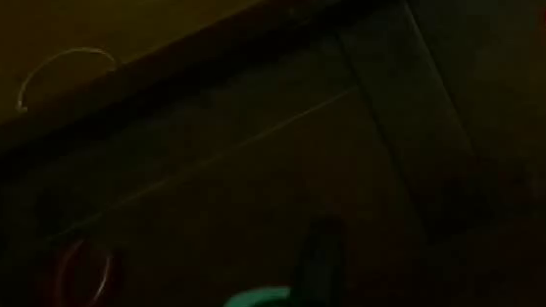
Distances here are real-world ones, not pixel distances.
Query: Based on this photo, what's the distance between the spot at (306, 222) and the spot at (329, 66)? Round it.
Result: 0.15 m
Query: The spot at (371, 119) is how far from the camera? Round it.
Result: It's 0.64 m away.
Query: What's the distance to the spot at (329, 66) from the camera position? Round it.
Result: Depth: 0.64 m.
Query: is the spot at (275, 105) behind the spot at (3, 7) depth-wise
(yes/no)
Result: No.
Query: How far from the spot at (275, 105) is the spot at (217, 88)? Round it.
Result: ~0.05 m
